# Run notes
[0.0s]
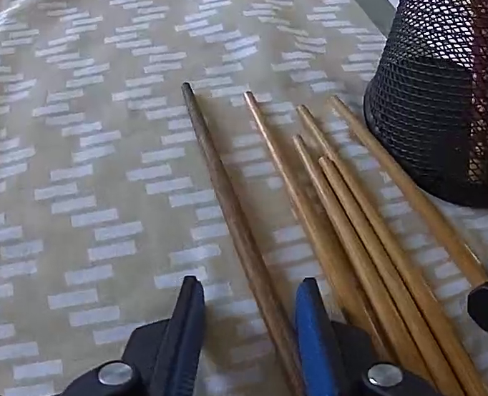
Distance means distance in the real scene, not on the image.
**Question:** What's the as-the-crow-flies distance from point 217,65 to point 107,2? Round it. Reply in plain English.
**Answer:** About 0.08 metres, straight-line.

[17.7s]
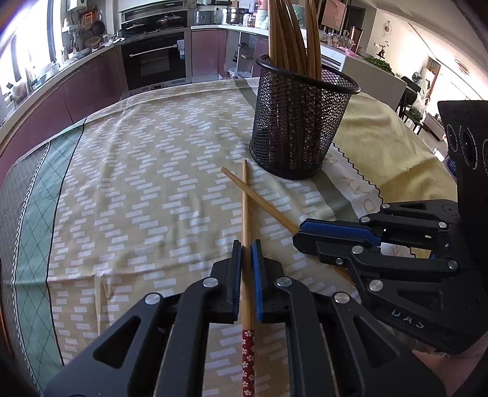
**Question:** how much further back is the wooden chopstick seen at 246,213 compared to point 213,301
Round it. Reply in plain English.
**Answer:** Something like 0.07 metres.

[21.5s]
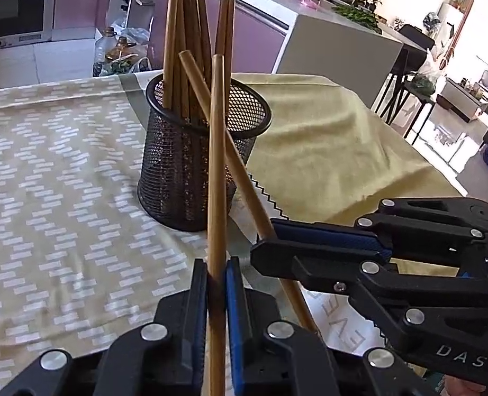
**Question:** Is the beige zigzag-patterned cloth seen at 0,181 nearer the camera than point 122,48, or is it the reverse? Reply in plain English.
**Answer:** The nearer one is the beige zigzag-patterned cloth seen at 0,181.

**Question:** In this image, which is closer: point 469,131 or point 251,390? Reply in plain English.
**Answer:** That's point 251,390.

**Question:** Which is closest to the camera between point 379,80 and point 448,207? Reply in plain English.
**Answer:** Point 448,207.

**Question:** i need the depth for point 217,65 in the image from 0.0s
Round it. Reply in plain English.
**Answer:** 0.19 metres, roughly.

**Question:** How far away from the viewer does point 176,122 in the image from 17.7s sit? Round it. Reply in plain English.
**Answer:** Roughly 0.21 metres from the viewpoint.

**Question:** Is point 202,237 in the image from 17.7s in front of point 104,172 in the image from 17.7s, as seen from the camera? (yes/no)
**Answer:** yes

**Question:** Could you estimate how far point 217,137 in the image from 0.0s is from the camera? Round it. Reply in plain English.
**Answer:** The depth is 0.16 metres.

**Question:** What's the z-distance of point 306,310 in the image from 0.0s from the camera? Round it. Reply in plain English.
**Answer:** Estimated at 0.11 metres.

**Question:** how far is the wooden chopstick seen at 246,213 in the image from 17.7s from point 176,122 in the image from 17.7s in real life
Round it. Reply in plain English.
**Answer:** That's roughly 0.16 metres.

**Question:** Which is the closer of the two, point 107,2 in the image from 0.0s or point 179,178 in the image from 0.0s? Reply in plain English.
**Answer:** Point 179,178 in the image from 0.0s is closest.

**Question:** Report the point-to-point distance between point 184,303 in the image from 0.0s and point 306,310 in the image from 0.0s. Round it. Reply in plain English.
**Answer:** ~0.03 metres

